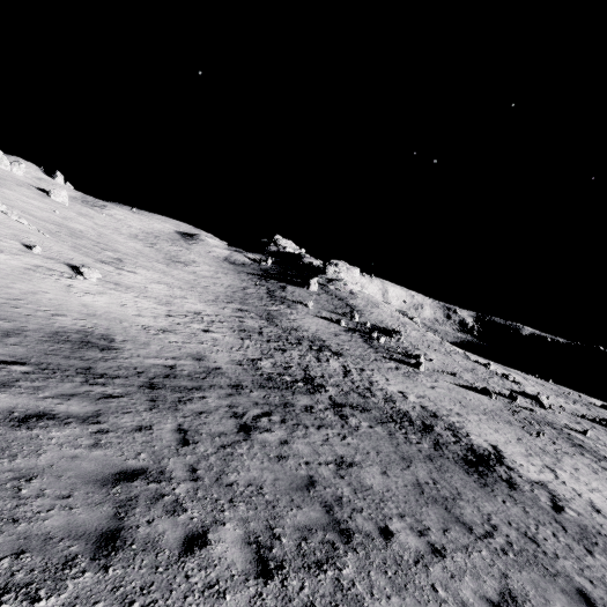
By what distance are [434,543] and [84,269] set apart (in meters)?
27.1

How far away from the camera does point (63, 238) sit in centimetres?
3511

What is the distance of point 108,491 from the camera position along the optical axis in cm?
574

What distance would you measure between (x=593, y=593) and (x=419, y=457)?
6480 mm

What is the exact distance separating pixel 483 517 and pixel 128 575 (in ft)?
31.4

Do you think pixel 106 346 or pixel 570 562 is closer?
pixel 570 562

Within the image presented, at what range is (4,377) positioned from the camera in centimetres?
882

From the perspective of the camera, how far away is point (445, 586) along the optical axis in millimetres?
6399

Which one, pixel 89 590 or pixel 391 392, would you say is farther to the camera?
pixel 391 392

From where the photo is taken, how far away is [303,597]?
16.4ft

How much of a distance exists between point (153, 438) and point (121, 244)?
185 ft

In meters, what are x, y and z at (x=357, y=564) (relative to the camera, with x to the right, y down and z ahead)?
(0.88, 4.29, 6.14)

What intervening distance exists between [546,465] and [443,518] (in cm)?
1547

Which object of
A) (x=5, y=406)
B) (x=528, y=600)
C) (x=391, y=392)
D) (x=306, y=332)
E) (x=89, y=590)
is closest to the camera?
(x=89, y=590)

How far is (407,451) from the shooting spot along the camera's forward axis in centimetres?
1463

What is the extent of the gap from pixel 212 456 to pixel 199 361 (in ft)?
35.5

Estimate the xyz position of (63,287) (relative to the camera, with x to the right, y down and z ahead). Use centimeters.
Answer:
(-1455, -94, 2170)

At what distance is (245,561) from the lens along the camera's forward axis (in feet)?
17.3

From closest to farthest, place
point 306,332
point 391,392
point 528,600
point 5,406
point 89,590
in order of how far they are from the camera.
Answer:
point 89,590, point 528,600, point 5,406, point 391,392, point 306,332

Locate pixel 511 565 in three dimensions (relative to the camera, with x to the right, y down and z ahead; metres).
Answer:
(4.36, 5.54, 8.03)

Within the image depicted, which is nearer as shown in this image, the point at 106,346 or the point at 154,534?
the point at 154,534

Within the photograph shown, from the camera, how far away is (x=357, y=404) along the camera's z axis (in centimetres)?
2075

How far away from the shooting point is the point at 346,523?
7.40 metres
